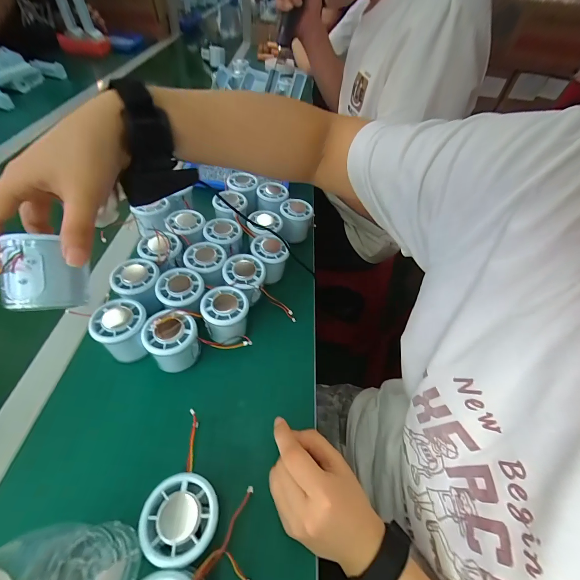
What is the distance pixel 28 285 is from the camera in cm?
21.9

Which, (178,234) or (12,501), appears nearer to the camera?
(12,501)

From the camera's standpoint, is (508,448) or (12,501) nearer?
(508,448)

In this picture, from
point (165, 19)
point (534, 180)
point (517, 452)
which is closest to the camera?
point (534, 180)

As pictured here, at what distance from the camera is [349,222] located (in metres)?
0.705

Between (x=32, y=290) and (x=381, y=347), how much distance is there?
1.054 m

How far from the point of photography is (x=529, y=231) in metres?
0.187

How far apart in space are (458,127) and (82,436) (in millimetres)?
505

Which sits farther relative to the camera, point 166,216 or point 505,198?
point 166,216

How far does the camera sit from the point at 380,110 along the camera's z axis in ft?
1.417

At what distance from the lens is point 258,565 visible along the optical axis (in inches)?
9.91

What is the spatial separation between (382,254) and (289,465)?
59.4 centimetres

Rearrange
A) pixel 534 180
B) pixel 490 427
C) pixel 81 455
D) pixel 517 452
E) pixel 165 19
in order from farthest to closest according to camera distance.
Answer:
pixel 165 19 > pixel 81 455 > pixel 490 427 > pixel 517 452 > pixel 534 180

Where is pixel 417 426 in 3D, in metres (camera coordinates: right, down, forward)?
(0.130, 0.140, 0.292)

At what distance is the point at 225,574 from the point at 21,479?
0.242 m

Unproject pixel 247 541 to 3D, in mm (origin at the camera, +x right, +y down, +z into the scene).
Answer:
(-39, 231, 261)

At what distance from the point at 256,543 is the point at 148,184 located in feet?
1.150

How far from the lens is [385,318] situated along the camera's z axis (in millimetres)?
1029

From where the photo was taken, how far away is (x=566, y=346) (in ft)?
0.578

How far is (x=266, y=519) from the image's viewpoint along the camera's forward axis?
27.3 cm

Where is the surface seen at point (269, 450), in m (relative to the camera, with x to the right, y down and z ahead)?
(-0.022, 0.178, 0.317)

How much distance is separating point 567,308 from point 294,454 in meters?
0.224

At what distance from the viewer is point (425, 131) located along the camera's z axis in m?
0.241
